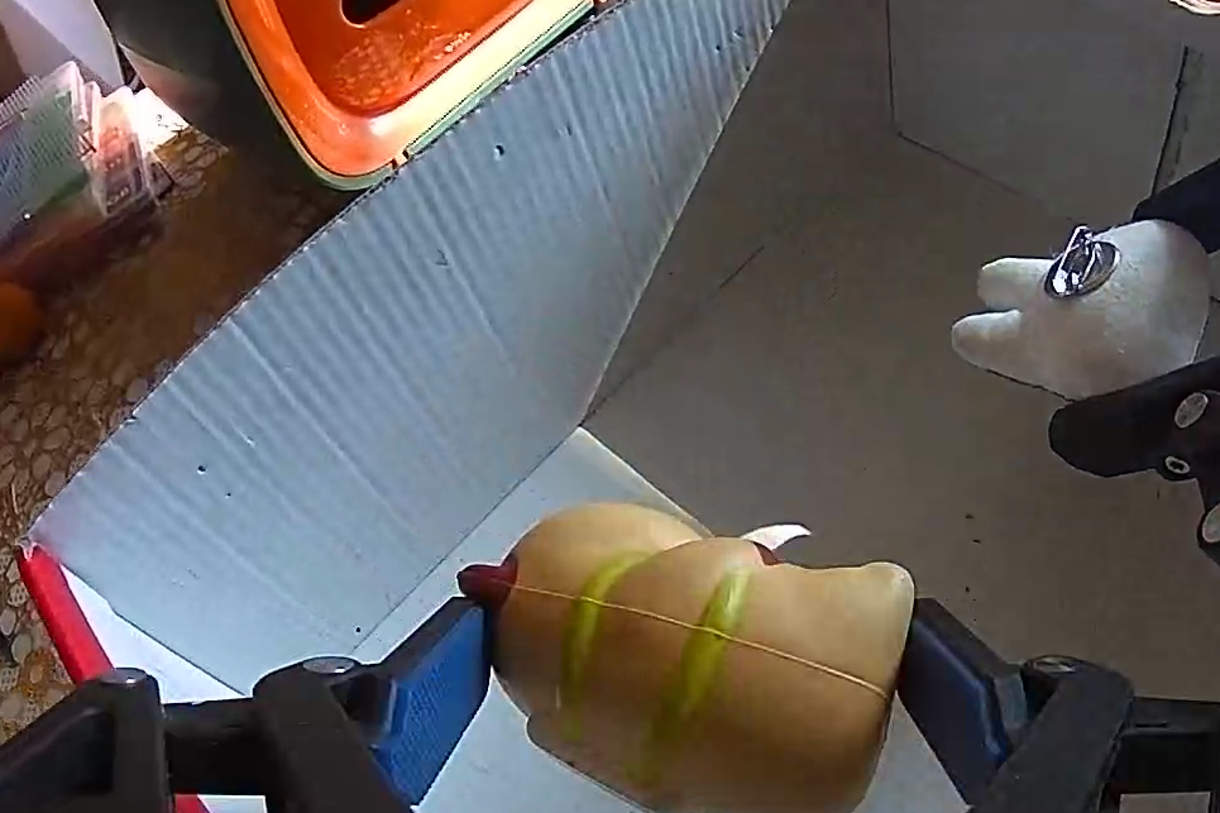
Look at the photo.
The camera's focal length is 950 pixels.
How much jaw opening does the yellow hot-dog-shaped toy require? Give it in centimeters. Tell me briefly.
4.1cm wide.
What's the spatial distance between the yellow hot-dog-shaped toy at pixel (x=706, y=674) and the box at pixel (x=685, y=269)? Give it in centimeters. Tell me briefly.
My estimate is 16.6cm.
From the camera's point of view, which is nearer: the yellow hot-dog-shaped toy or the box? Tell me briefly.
The yellow hot-dog-shaped toy is in front.
